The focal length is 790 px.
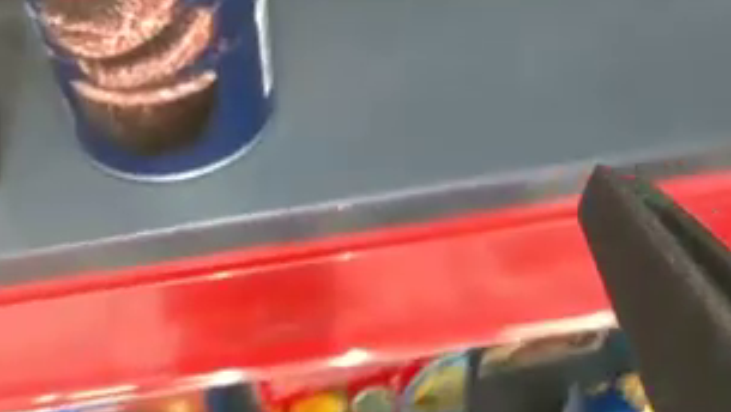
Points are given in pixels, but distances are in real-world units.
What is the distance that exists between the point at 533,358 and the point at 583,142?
1.280 feet

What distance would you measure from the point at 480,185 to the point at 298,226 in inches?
1.76

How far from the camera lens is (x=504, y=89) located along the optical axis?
0.220 metres

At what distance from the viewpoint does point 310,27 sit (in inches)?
9.43

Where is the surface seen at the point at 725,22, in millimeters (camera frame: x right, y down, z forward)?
(97, -50, 238)

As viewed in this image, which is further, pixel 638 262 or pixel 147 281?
pixel 147 281

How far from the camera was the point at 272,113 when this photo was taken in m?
0.210

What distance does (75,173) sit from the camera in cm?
19.5

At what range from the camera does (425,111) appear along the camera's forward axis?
0.701 feet

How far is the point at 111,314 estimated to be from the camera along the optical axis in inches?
7.15

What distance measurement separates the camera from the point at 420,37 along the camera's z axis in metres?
0.236

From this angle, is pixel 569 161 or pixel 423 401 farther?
pixel 423 401

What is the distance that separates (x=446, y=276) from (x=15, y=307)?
0.345ft

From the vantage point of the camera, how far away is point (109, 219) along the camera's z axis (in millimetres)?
184

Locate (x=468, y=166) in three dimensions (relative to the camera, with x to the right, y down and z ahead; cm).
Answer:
(2.4, -1.0, 19.9)

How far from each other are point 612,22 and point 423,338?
10.8 centimetres

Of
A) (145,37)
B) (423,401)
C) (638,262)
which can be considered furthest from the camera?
(423,401)

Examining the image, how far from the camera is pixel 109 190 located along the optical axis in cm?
19.1

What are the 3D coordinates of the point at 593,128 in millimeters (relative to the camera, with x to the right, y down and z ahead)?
(55, -19, 210)

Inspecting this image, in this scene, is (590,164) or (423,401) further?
(423,401)

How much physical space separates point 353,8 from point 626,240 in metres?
0.148

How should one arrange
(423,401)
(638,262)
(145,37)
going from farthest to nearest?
(423,401)
(145,37)
(638,262)

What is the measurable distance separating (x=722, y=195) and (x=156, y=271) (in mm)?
136
